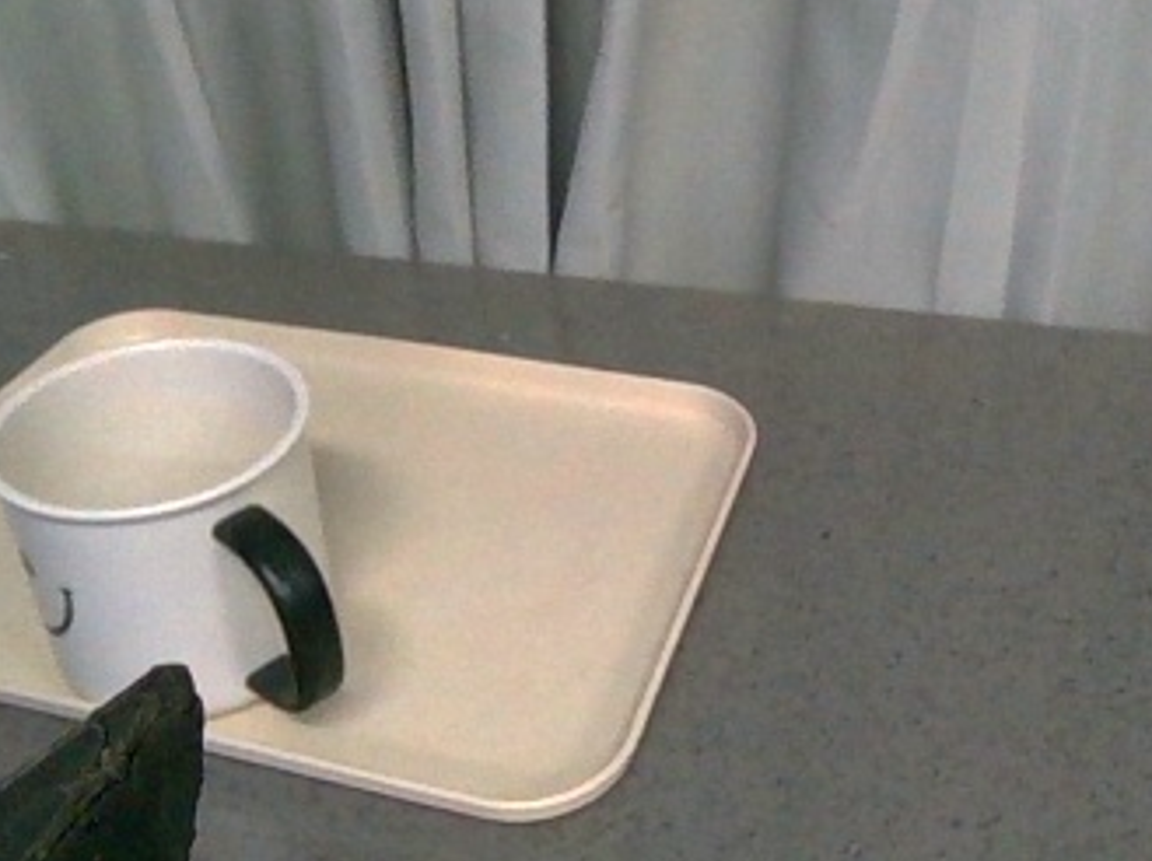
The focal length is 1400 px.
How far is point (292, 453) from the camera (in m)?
0.405
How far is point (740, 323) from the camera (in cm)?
64.7
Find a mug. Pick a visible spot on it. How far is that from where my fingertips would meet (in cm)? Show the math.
Where the fingertips would meet: at (776, 715), depth ≈ 10.0 cm
Mug: at (148, 470), depth ≈ 45.8 cm
Ahead = object depth − fingertip depth = 45.8 − 10.0 = 35.8 cm
Right of the fingertips ≈ -17.8 cm
Down from the fingertips ≈ 0.0 cm
Total distance = √(ahead² + right² + down²) = √(35.8² + (-17.8)² + 0.0²) = 40.0 cm
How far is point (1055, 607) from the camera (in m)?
0.471
